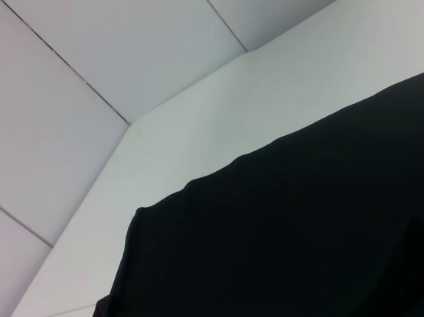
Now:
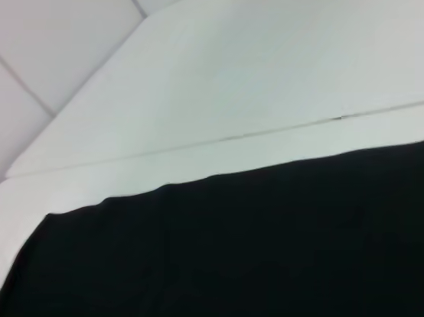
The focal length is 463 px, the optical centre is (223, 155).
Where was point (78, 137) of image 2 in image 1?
[81, 270]
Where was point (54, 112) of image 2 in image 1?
[52, 241]
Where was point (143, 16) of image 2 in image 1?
[128, 124]
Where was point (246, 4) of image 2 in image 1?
[233, 102]
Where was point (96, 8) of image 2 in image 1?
[83, 125]
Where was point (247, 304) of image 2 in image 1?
out of view
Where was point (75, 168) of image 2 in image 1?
[82, 311]
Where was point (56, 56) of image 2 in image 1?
[47, 182]
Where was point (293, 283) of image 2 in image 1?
out of view
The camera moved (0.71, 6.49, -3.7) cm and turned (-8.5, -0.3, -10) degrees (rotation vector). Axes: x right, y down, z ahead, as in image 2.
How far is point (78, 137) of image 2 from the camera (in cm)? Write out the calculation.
In image 1: (81, 270)
Lens distortion: small
Corrected for the turn = (81, 270) rotated by (8.5, 0.3, 10) degrees = (75, 174)
Disparity in y = 174 - 137 = 37 px
Pixels from centre = 174 - 155 = 19 px
Depth = (focal length * move down - pixels from centre * move ahead) / disparity = (463 * 6.49 - 19 * (-3.7)) / 37 = (3004.87 - (-70.3)) / 37 = 3075.17 / 37 = 83.1 cm
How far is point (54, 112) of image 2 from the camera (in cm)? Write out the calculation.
In image 1: (52, 241)
Lens distortion: small
Corrected for the turn = (52, 241) rotated by (8.5, 0.3, 10) degrees = (50, 141)
Disparity in y = 141 - 112 = 29 px
Pixels from centre = 141 - 155 = -14 px
Depth = (focal length * move down - pixels from centre * move ahead) / disparity = (463 * 6.49 - (-14) * (-3.7)) / 29 = (3004.87 - 51.8) / 29 = 2953.07 / 29 = 101.8 cm
